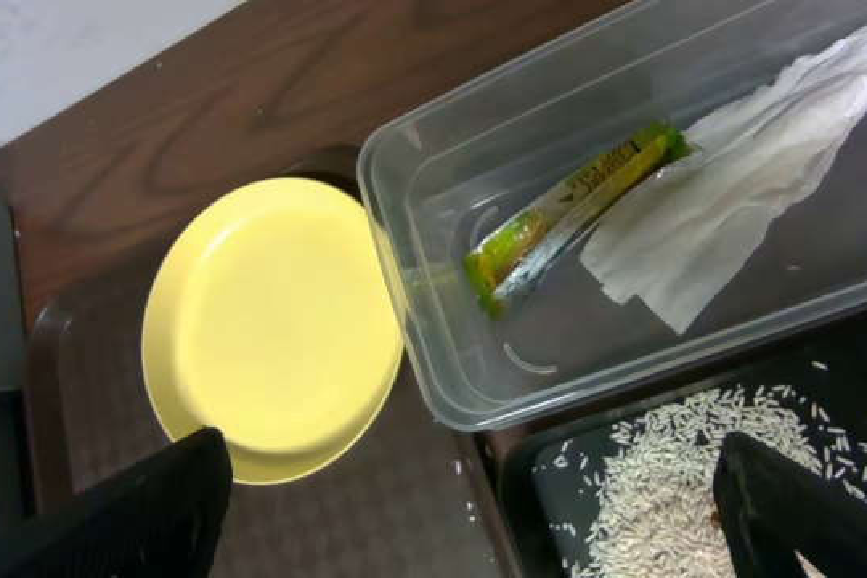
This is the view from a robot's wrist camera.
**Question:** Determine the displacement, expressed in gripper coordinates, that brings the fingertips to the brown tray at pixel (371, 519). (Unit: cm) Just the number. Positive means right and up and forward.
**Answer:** [-5.4, -17.1, 14.1]

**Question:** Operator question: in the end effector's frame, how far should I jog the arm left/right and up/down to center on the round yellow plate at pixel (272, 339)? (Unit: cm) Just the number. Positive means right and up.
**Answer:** [-12.5, -9.7]

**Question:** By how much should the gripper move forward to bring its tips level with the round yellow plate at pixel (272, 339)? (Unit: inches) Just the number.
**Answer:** 8.5

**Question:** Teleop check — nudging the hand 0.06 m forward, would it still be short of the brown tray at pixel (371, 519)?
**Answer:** yes

